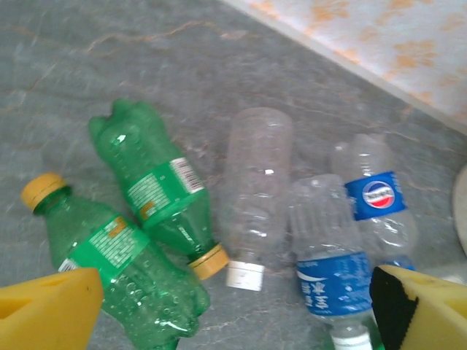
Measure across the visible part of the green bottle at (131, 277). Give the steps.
Actual size ≈ 15.8 cm
Edges: (33, 180), (190, 336)
Size in the image = √((190 − 33)² + (336 − 180)²) = 221 px
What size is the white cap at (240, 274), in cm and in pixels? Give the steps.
Actual size ≈ 2.9 cm
Edges: (227, 273), (262, 278)
Size in the image = √((262 − 227)² + (278 − 273)²) = 35 px
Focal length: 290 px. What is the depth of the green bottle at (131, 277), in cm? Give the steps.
Distance = focal length × actual size / size in the image = 290 × 15.8 / 221 = 20.7 cm
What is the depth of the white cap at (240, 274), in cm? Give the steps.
Distance = focal length × actual size / size in the image = 290 × 2.9 / 35 = 24.0 cm
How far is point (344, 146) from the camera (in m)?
0.31
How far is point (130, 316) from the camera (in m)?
0.19
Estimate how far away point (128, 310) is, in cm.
18.9
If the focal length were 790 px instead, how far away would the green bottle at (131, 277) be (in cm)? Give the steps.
Distance = focal length × actual size / size in the image = 790 × 15.8 / 221 = 56.5 cm
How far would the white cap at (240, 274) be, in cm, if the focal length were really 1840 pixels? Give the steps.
Distance = focal length × actual size / size in the image = 1840 × 2.9 / 35 = 152.5 cm
